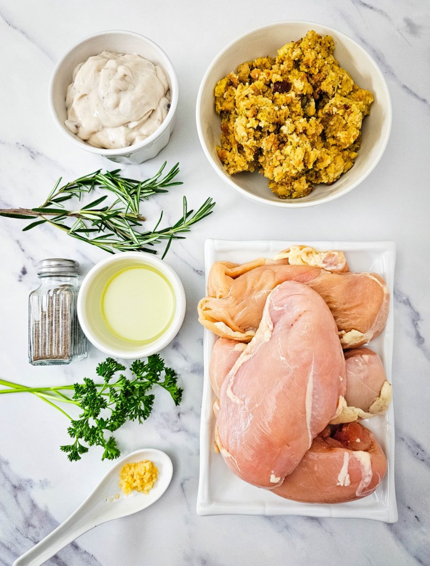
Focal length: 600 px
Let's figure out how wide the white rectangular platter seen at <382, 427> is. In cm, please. 17.6 cm
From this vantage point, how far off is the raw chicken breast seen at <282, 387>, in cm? 49.9 cm
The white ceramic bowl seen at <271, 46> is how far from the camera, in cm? 52.9 cm
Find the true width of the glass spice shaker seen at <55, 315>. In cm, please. 4.5 cm
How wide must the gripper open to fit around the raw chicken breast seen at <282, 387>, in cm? 9.2 cm
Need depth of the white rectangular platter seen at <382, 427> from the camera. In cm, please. 55.7 cm
